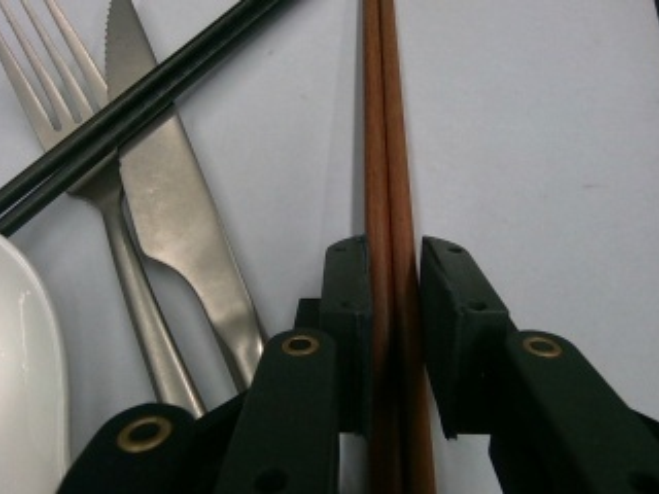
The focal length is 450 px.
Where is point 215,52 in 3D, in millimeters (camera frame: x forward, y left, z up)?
(135, 34, 58)

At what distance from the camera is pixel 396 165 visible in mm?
115

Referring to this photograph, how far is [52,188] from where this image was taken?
11.8 centimetres

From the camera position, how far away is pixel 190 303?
0.112 meters

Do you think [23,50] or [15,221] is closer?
[15,221]

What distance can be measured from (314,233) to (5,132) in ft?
0.320

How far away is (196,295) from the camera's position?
0.110 metres

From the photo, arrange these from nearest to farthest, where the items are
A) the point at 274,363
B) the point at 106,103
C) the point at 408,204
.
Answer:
the point at 274,363 → the point at 408,204 → the point at 106,103

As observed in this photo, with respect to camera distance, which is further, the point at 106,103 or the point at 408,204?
the point at 106,103

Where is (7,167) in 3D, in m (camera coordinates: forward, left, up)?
(0.131, 0.091, 0.023)

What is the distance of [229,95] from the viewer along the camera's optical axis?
13.8 centimetres

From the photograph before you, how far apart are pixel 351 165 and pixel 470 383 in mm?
72

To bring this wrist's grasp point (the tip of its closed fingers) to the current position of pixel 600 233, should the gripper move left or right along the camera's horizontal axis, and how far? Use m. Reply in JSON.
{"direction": "right", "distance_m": 0.057}

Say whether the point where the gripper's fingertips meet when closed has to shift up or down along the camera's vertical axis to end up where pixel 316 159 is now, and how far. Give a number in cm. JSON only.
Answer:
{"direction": "up", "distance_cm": 3.2}

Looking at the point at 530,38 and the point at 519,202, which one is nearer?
the point at 519,202

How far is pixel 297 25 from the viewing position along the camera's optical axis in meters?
0.149

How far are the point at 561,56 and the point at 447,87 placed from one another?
40 millimetres

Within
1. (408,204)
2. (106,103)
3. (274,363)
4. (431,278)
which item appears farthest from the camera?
(106,103)

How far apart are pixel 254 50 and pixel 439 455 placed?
12.8cm

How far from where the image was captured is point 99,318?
0.112m

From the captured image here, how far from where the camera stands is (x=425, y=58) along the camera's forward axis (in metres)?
0.141

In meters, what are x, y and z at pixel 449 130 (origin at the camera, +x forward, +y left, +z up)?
(0.131, -0.036, 0.035)

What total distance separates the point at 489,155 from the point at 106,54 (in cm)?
11.8

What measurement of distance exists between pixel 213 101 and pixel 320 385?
10.6 centimetres

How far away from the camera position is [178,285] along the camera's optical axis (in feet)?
0.373

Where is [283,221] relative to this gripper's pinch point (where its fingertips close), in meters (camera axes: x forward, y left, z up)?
(0.008, 0.028, 0.014)

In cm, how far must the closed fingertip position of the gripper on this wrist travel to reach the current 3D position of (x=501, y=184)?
4.2
